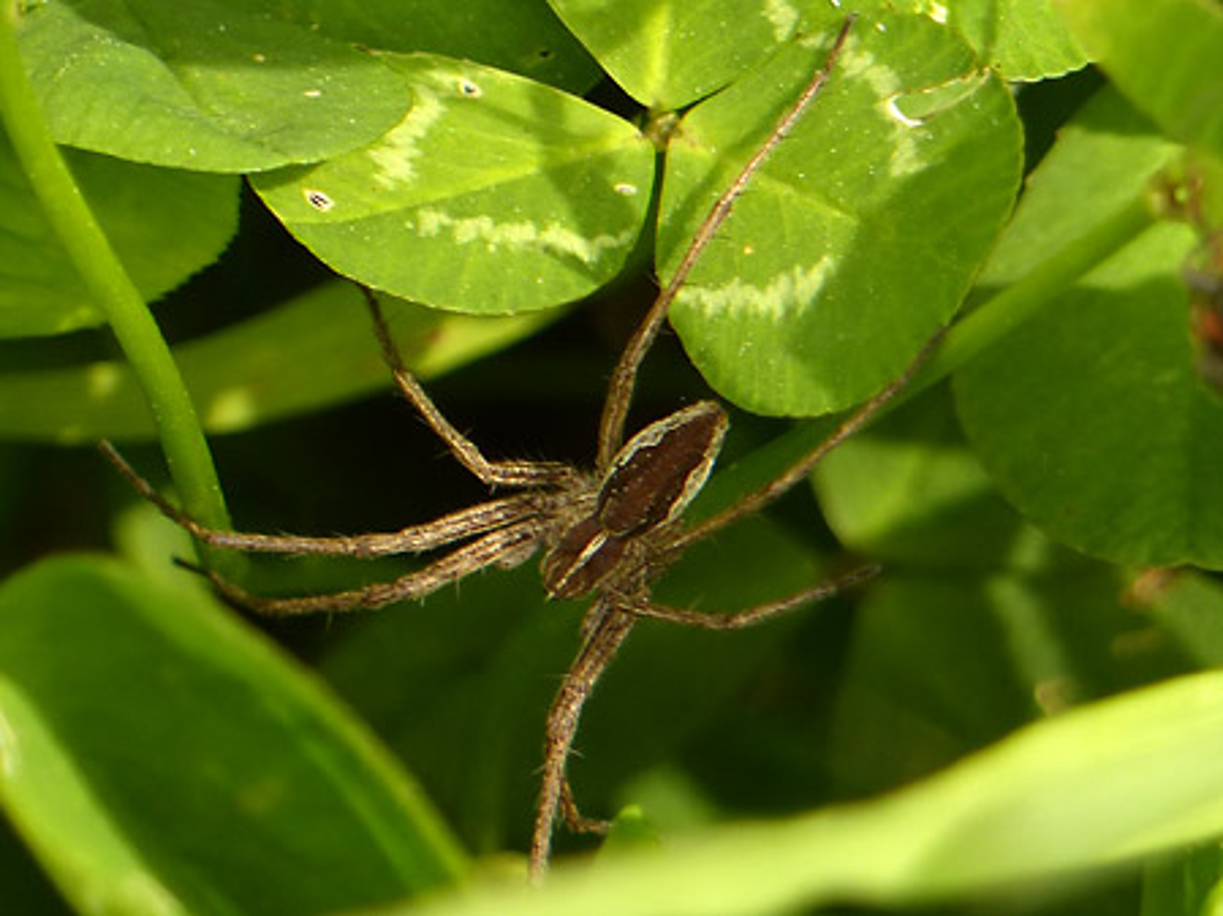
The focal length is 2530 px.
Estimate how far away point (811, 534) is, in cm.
14.4
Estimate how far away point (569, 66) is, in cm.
12.4
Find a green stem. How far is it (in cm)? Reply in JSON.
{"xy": [949, 349], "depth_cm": 12.0}
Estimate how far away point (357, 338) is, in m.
0.132
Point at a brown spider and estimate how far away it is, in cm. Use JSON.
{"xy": [569, 520], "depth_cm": 13.9}
